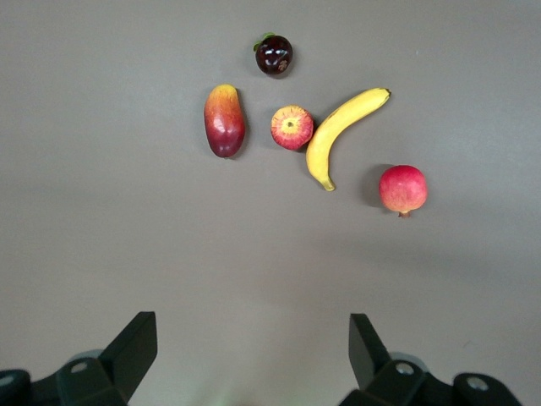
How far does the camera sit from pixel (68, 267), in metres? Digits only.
0.683
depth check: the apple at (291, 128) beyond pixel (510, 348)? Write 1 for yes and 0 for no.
0
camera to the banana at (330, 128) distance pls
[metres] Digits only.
0.541
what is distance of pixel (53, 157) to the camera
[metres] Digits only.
0.642
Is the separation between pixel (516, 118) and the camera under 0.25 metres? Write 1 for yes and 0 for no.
0
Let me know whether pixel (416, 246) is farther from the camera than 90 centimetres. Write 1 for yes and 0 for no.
0
